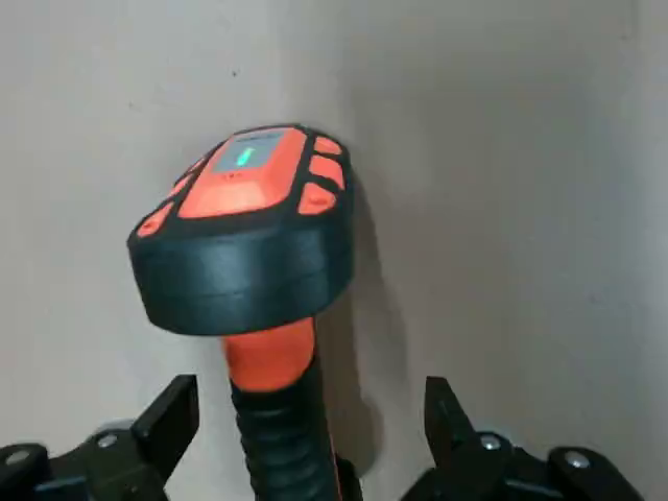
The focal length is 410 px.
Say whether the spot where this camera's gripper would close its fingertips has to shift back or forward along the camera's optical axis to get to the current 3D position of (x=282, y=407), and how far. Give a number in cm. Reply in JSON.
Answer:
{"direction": "back", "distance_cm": 2.5}

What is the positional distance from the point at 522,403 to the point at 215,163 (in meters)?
0.18

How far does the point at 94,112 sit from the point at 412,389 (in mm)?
206

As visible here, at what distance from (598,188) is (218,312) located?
18.1 cm

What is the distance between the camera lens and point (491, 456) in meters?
0.09

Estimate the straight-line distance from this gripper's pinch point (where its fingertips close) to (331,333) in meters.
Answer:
0.05

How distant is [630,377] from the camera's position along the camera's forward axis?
0.20 meters

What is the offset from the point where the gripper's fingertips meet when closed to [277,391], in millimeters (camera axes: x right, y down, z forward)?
(-11, -7, -26)

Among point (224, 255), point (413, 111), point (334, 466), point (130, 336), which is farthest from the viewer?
point (130, 336)

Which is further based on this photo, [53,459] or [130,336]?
[130,336]

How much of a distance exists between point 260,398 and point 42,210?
156 mm

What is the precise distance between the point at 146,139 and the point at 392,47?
123mm

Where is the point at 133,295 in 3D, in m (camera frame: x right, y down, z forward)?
(-0.103, 0.020, 0.204)

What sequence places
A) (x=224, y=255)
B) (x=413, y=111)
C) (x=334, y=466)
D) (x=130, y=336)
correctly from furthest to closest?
1. (x=130, y=336)
2. (x=413, y=111)
3. (x=334, y=466)
4. (x=224, y=255)

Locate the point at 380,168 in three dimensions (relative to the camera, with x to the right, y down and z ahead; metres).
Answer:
(0.021, -0.041, 0.190)

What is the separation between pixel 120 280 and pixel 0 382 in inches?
3.53

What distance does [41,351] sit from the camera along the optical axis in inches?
8.28

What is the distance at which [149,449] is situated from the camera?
107 mm

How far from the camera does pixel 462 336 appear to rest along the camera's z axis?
20.0 cm

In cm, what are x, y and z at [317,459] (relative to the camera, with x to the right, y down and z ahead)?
(-0.6, 7.1, 14.1)

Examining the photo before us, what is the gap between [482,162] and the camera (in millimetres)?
188

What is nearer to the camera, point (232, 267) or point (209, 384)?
point (232, 267)

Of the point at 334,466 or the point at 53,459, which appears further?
the point at 334,466

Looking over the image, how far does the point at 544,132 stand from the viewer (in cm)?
18.5

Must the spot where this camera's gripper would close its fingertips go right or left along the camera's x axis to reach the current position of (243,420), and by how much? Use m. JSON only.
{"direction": "left", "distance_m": 0.023}

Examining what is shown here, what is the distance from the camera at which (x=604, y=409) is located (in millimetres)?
202

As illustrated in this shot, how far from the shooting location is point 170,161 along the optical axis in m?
0.19
